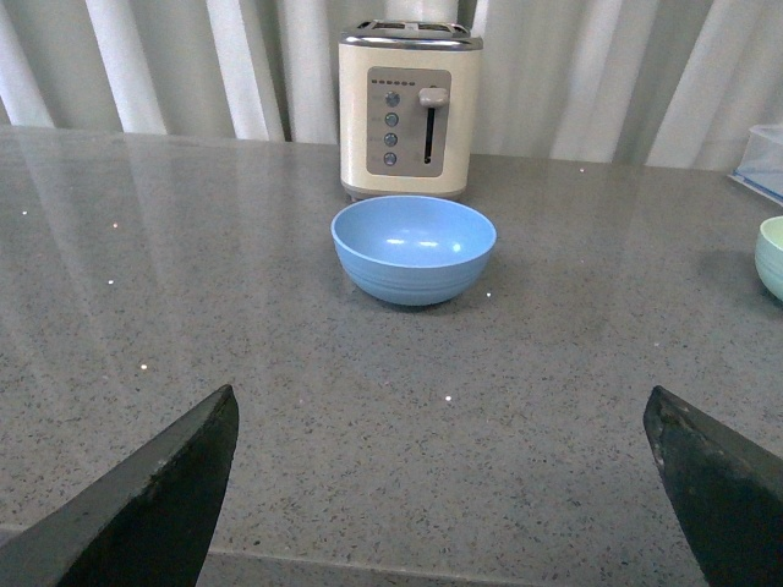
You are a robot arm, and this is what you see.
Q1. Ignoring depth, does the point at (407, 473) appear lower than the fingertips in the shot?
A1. Yes.

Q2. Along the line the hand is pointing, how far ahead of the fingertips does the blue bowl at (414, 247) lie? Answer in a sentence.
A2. Moving straight along its axis, the tool tip reaches the level of the blue bowl after 354 mm.

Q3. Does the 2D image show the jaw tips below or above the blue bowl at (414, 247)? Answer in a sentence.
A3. In the 2D image, the jaw tips are below the blue bowl at (414, 247).

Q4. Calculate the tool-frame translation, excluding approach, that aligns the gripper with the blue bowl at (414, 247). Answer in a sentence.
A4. The alignment correction needed for the blue bowl at (414, 247) in the gripper's own frame is 14 mm right and 121 mm down.

